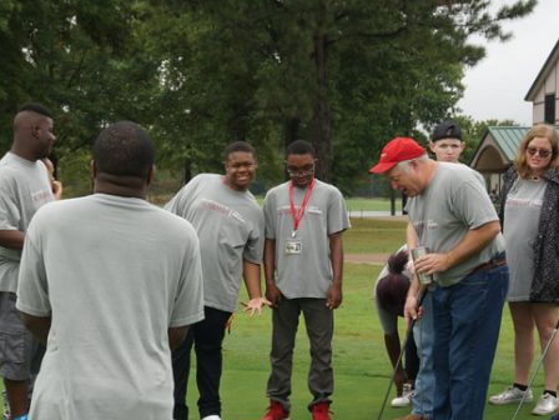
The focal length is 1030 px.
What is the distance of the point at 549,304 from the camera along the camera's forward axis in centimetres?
780

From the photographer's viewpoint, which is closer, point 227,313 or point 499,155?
point 227,313

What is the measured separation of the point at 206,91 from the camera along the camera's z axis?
41.4 meters

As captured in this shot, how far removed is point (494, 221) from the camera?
6216 millimetres

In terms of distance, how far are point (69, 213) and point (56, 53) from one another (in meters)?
27.1

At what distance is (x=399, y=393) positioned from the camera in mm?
8563

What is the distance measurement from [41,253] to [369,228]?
159 ft

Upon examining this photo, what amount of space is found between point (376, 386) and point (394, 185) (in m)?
3.27

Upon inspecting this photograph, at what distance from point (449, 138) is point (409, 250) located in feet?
4.33

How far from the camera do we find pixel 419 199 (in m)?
6.62

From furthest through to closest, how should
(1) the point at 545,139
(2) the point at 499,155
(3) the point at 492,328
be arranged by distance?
(2) the point at 499,155, (1) the point at 545,139, (3) the point at 492,328

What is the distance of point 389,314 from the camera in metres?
8.13

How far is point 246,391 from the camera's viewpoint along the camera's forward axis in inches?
350

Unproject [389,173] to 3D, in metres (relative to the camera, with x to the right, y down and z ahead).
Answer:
(0.68, -0.23, 6.49)

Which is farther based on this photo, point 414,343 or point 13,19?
point 13,19

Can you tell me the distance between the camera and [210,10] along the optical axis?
32.2 m

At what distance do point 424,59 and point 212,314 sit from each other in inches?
1056

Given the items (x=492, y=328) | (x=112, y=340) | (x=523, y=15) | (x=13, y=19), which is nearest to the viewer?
(x=112, y=340)

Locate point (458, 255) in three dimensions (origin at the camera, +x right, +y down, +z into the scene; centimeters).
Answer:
(105, 27, 617)

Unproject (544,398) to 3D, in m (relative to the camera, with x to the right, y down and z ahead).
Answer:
(2.02, 1.44, 7.99)

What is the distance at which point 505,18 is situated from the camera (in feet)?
98.6

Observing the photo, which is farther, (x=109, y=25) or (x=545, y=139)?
(x=109, y=25)

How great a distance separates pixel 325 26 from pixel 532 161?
23440mm
